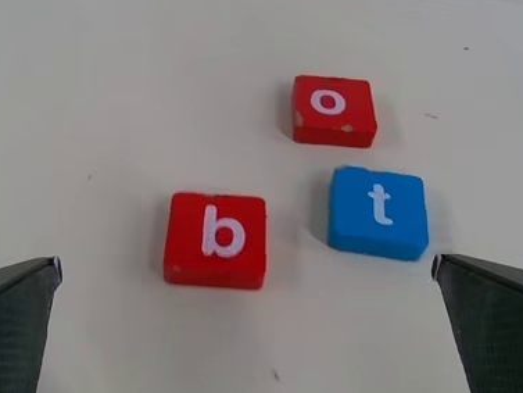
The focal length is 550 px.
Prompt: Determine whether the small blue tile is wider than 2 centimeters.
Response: Yes.

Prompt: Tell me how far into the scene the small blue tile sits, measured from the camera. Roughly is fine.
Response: 19 centimeters.

